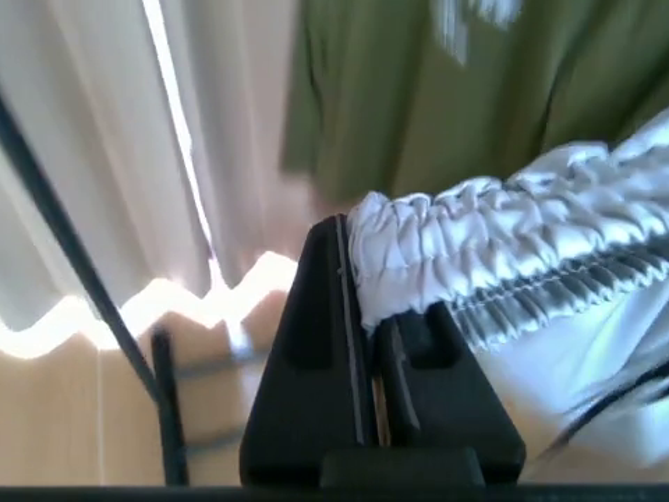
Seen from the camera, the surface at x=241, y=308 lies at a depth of one hundred seven centimetres.
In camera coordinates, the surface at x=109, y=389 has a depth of ninety-two centimetres.
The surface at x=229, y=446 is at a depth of eighty-seven centimetres.
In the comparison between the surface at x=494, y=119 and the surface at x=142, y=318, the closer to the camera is the surface at x=494, y=119.
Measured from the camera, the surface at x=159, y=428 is eighty-six centimetres away.
